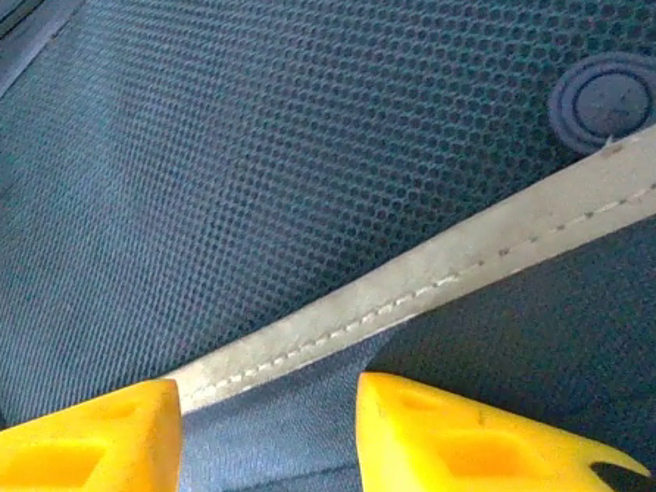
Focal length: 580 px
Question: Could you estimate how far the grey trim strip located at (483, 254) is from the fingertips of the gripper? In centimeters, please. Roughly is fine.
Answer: approximately 4 cm

